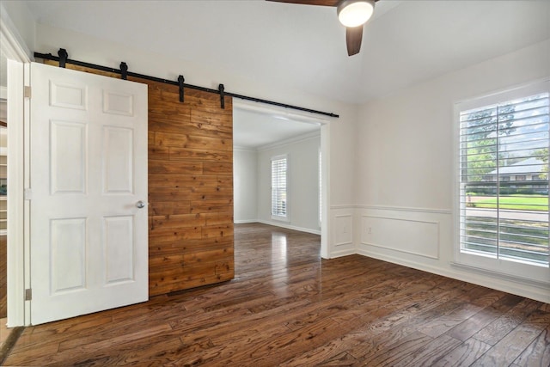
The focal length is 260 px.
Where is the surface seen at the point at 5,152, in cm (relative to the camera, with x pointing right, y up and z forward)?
(-579, 67, 555)

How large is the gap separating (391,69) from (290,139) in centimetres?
393

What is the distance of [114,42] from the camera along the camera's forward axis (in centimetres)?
257

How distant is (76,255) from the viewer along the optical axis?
7.38ft

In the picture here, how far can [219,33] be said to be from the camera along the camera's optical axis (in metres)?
2.79

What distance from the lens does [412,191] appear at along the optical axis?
146 inches

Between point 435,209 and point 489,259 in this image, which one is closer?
point 489,259

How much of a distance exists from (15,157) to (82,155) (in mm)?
430

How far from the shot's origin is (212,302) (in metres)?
2.57

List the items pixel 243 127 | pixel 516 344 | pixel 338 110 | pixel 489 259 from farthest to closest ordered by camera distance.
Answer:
pixel 243 127 > pixel 338 110 > pixel 489 259 > pixel 516 344

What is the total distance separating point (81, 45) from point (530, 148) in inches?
177

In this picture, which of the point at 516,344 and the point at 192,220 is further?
the point at 192,220

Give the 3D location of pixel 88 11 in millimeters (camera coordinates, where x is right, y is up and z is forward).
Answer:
(-1668, 1533, 2305)

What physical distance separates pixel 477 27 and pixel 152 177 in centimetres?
369

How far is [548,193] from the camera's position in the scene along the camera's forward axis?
8.18ft

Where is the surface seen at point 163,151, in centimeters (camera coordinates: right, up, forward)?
(-119, 34, 276)

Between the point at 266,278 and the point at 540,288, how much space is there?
2.83 metres

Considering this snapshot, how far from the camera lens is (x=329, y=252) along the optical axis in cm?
419

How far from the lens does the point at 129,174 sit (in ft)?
8.13

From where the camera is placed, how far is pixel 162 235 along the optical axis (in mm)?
2744

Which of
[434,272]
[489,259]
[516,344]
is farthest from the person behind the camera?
[434,272]

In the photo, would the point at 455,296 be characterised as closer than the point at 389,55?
Yes

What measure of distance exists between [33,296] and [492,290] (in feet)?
14.6
